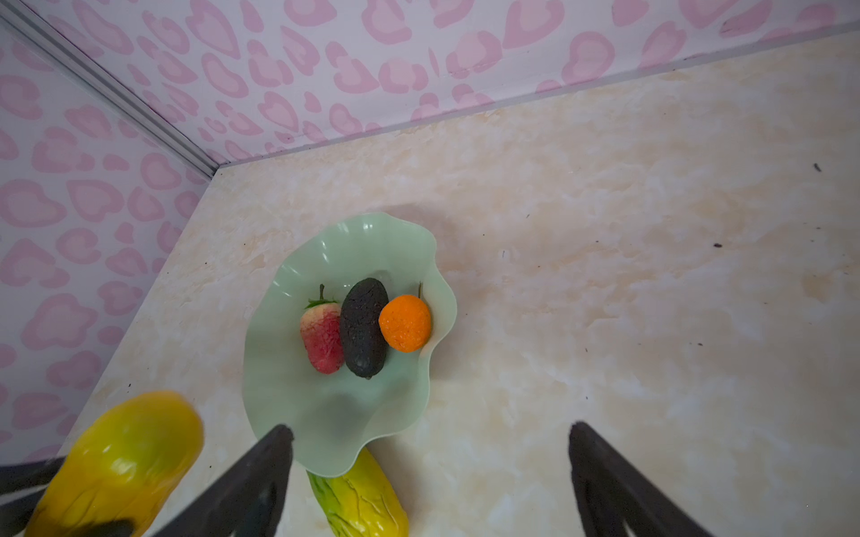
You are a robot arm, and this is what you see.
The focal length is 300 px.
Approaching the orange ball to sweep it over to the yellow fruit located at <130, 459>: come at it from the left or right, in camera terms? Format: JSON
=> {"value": "right"}
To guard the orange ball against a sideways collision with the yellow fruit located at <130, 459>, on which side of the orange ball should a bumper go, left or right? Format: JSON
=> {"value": "left"}
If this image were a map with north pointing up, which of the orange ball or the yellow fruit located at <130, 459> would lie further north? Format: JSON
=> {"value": "the orange ball"}
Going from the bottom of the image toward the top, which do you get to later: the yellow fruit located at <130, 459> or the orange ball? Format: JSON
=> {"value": "the orange ball"}
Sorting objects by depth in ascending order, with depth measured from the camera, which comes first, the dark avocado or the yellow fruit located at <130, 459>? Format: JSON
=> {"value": "the yellow fruit"}
